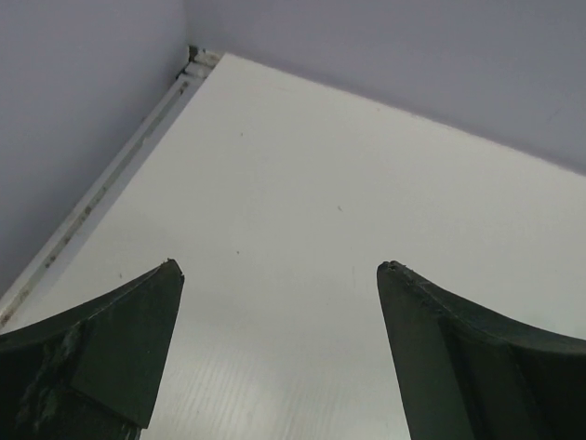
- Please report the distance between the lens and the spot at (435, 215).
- approx. 16.9 inches
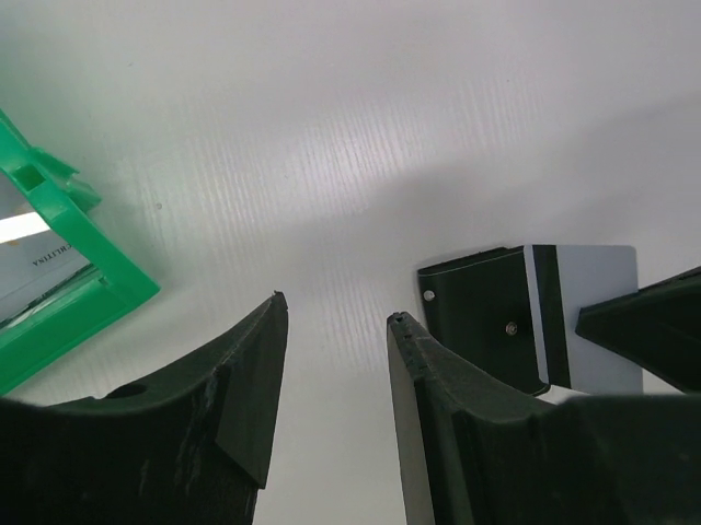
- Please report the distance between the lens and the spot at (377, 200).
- approx. 10.3 inches
